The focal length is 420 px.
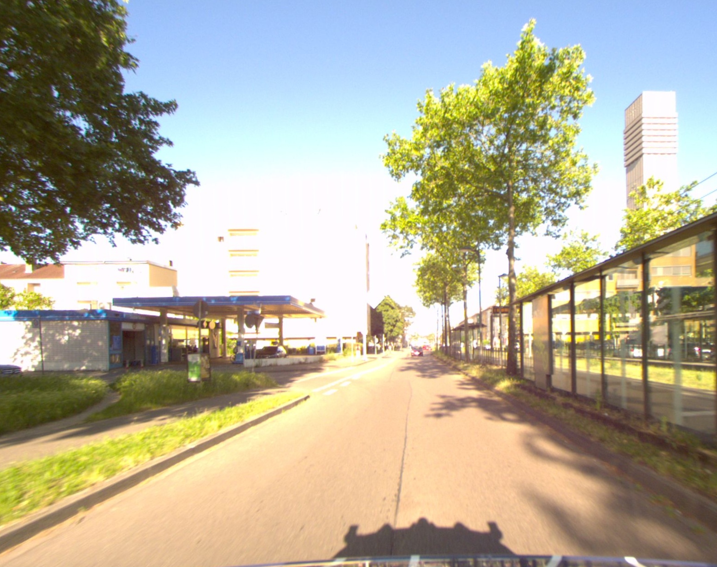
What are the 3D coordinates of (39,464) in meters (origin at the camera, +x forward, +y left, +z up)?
(6.02, 4.24, -2.48)

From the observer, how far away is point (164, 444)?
6665 mm

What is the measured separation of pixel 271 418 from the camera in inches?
364

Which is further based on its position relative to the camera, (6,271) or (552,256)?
(6,271)

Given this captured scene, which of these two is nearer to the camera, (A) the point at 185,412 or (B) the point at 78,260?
(A) the point at 185,412

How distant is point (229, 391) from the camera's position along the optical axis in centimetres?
1388

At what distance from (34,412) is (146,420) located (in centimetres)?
193

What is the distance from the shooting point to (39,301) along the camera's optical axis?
58419 millimetres

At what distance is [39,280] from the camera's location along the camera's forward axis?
2808 inches

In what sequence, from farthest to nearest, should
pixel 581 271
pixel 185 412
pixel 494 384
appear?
pixel 581 271, pixel 494 384, pixel 185 412

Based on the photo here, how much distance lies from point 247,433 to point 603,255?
38.0 m

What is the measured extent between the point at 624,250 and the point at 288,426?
29.6 meters

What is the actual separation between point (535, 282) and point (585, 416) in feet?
147

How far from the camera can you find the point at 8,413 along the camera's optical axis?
8643 millimetres

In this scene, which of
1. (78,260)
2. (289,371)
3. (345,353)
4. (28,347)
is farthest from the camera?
(78,260)

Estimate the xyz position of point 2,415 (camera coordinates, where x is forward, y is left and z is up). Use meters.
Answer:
(8.35, 6.38, -2.48)

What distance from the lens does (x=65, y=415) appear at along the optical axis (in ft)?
32.4

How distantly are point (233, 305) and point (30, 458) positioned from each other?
27.1 m

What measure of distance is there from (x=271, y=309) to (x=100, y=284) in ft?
143

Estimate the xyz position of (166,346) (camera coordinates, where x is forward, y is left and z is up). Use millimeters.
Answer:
(36955, 15521, -5443)

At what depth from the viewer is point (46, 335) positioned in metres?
31.1

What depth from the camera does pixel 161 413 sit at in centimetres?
1061

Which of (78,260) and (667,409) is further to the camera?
(78,260)
